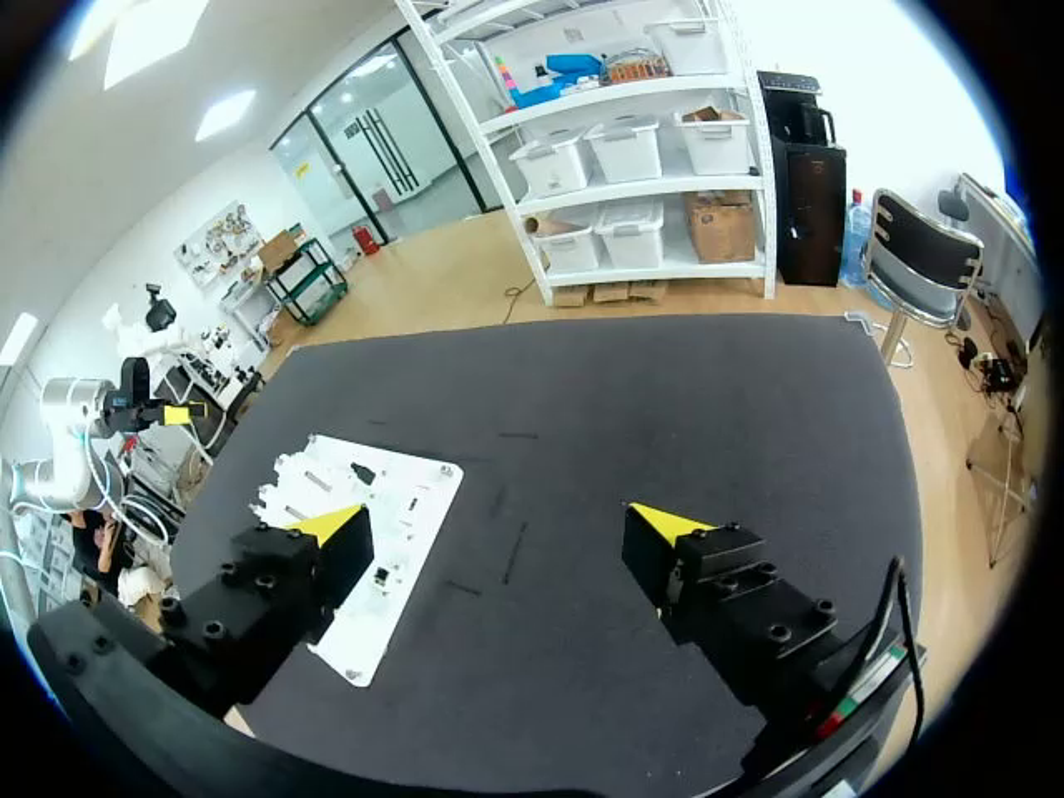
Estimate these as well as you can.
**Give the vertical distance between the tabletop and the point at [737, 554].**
19.4 cm

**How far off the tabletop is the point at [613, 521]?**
0.0 cm

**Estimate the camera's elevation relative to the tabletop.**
28.1 cm

